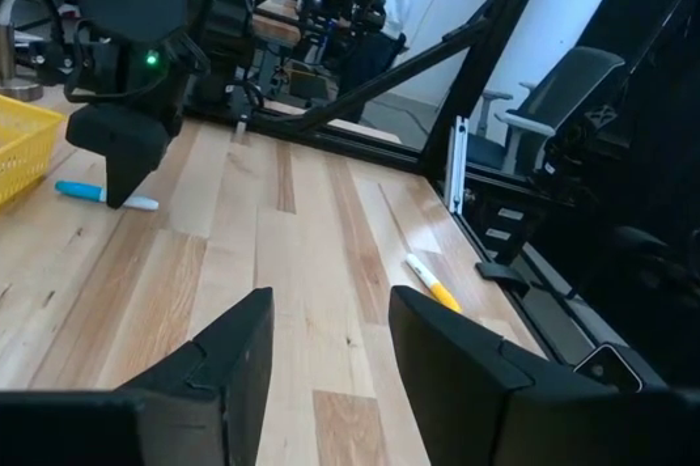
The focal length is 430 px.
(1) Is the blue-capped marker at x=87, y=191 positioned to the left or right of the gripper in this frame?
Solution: Left
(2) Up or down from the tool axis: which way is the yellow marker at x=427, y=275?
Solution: Down
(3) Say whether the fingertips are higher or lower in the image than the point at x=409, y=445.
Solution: Higher
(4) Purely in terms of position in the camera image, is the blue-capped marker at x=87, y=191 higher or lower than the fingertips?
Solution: Higher
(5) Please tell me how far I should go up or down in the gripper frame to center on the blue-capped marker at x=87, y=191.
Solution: Down: 1.5 inches
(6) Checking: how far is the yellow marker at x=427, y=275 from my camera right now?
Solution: About 16.7 inches
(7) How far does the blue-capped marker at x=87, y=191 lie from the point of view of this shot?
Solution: About 14.9 inches
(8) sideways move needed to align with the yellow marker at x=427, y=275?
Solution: Right: 4.7 inches
